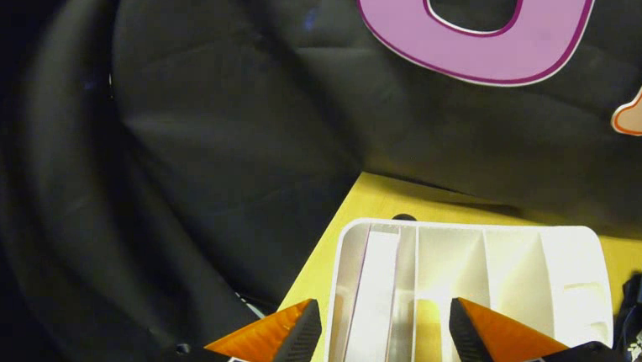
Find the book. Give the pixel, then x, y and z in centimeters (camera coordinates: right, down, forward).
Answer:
(372, 308), at (2.9, 9.4, 15.5)

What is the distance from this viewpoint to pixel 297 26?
1.132 ft

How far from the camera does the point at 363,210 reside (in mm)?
557

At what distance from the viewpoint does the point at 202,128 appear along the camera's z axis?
414 millimetres

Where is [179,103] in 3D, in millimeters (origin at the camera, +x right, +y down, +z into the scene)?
(-235, -136, 374)

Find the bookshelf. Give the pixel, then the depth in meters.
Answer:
(516, 266), 0.281 meters

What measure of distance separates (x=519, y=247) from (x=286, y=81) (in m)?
0.45

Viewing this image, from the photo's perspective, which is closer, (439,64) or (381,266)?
(381,266)

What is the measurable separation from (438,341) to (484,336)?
0.30 meters

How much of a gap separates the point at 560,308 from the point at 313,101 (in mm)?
494

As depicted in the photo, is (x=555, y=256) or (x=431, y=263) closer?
(x=555, y=256)

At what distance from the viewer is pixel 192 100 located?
382 millimetres

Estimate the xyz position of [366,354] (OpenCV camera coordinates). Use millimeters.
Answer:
(19, 116, 127)

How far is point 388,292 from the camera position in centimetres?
16.4

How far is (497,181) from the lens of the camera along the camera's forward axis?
0.40 metres

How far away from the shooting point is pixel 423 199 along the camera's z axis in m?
0.56

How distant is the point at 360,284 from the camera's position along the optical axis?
0.565 ft

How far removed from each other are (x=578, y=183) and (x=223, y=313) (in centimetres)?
82.9

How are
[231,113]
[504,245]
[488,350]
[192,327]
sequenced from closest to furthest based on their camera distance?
1. [488,350]
2. [504,245]
3. [231,113]
4. [192,327]
